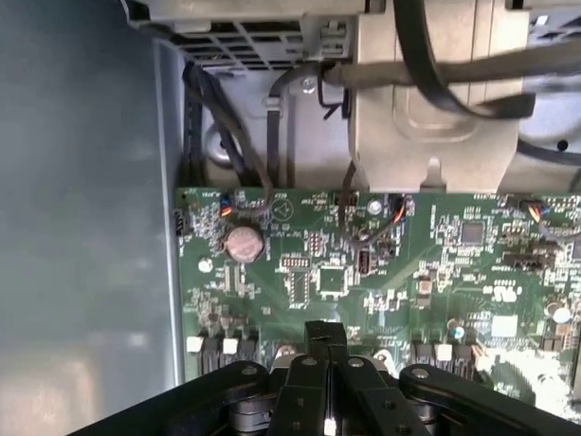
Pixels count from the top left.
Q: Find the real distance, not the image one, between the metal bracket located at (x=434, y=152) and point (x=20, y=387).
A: Estimated: 24.9 cm.
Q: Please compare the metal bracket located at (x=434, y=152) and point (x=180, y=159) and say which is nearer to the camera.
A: the metal bracket located at (x=434, y=152)
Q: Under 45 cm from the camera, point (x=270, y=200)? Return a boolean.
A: true
